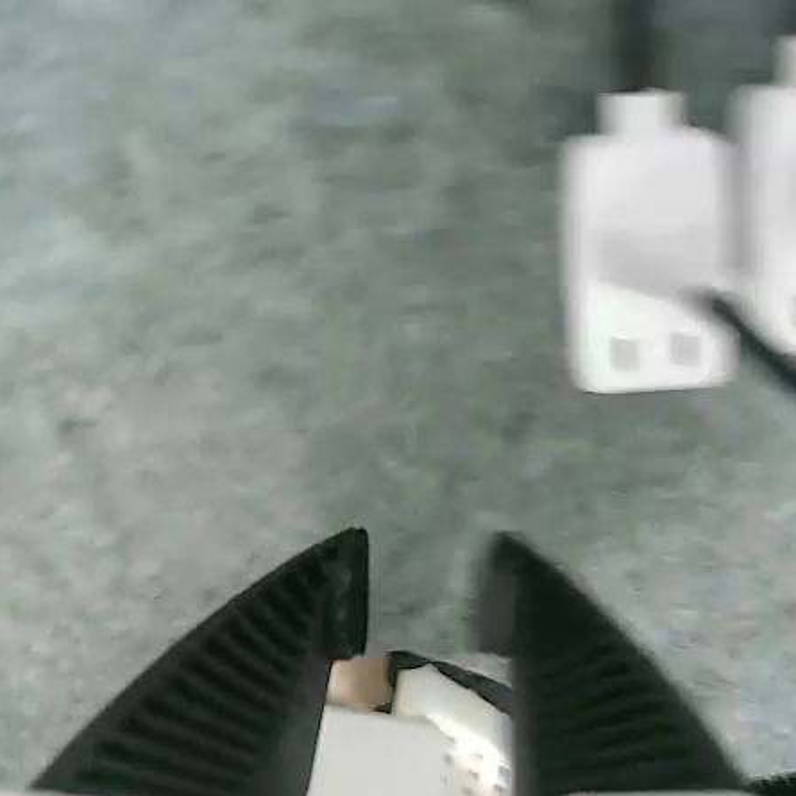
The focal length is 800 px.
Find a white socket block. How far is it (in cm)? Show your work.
Pixel: (646, 179)
Edges: (641, 92), (652, 388)
Span in the image = sqrt((652 - 641)^2 + (388 - 92)^2) = 296 px
True span ≈ 5.7 cm
Distance from the camera = focal length * true span / span in the image = 800 * 5.7 / 296 = 15.4 cm
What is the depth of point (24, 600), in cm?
23.6
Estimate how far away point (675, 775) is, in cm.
8.3
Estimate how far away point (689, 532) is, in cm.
21.3
